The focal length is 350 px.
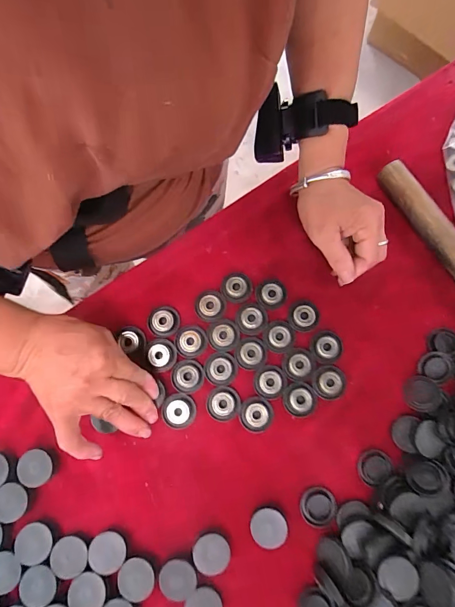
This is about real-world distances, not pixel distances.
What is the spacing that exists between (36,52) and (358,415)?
14.28 inches

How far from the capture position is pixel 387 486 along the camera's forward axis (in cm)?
32.4

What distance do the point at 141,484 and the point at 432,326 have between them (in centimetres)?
33.0

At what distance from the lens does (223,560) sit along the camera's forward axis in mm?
311

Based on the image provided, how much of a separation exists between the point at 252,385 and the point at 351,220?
0.183m

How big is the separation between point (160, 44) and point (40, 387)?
253 millimetres

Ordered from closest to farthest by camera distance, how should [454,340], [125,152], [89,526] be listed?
[125,152] < [89,526] < [454,340]

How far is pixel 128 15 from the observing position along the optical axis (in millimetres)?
163

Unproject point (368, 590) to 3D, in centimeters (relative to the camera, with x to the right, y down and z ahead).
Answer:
(11.6, 23.6, 28.9)

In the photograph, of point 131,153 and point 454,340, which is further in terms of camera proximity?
point 454,340

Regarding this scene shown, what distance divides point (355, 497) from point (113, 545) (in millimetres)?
225

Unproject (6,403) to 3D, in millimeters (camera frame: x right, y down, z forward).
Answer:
(-213, 96, 339)

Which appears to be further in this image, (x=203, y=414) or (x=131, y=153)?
(x=203, y=414)

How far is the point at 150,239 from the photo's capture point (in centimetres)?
34.6

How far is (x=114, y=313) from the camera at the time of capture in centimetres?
36.4

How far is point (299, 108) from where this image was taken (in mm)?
333

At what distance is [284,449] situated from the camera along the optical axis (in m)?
0.342

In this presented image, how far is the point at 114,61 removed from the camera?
0.172 meters

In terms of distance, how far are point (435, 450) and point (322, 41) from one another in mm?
373

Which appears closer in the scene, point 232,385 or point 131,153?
point 131,153

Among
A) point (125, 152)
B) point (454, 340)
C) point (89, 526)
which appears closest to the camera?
point (125, 152)

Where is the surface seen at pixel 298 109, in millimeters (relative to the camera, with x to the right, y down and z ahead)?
(68, -183, 332)

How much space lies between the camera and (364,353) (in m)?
0.358
